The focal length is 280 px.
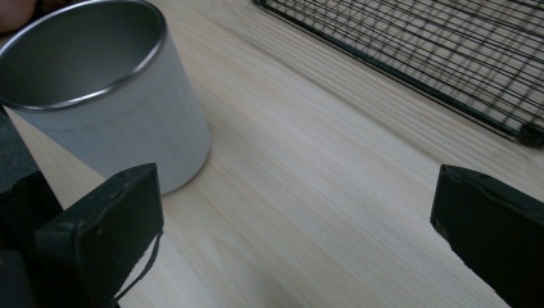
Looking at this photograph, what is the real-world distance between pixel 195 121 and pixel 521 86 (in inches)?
10.22

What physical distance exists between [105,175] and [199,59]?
0.529 ft

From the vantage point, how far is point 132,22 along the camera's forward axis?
0.169 metres

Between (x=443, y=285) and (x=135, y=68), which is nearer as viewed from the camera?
(x=135, y=68)

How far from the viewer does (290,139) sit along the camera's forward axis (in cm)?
22.0

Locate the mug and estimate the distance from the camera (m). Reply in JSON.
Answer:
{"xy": [102, 90], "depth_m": 0.119}

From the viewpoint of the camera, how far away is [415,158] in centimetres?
20.1

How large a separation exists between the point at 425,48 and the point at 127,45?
254mm

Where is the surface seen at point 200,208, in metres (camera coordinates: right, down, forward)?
(-0.049, 0.038, 0.194)

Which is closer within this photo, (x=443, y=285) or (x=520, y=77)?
(x=443, y=285)

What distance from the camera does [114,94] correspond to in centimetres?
12.2

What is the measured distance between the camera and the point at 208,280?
6.62 inches

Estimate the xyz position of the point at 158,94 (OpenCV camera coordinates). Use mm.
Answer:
(-57, -30, 141)

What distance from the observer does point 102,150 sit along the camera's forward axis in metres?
0.145

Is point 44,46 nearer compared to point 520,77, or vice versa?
point 44,46

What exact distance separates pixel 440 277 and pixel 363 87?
155 millimetres

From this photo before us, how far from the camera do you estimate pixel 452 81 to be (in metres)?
0.236

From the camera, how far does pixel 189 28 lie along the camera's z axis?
31.8 cm
